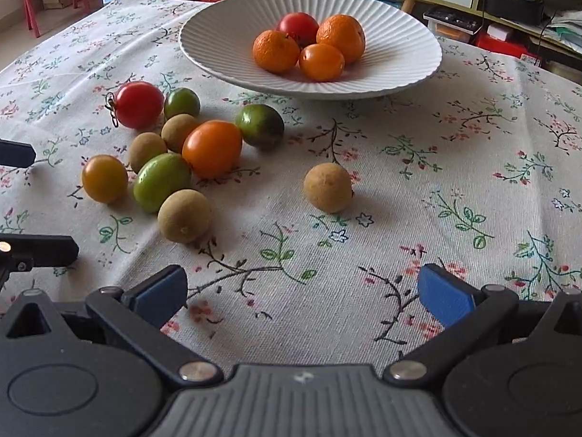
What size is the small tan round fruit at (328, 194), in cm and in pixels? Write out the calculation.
Real size ≈ 2.5 cm
Edges: (328, 163), (328, 212)
Apparent size = 212 − 163 = 49 px
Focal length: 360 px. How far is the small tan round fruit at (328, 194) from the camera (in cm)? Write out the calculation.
Depth = focal length × real size ÷ apparent size = 360 × 2.5 ÷ 49 = 18.4 cm
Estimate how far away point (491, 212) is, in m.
0.181
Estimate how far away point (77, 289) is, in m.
0.149
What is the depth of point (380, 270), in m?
0.159
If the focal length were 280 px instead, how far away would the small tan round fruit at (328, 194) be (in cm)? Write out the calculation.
Depth = focal length × real size ÷ apparent size = 280 × 2.5 ÷ 49 = 14.3 cm
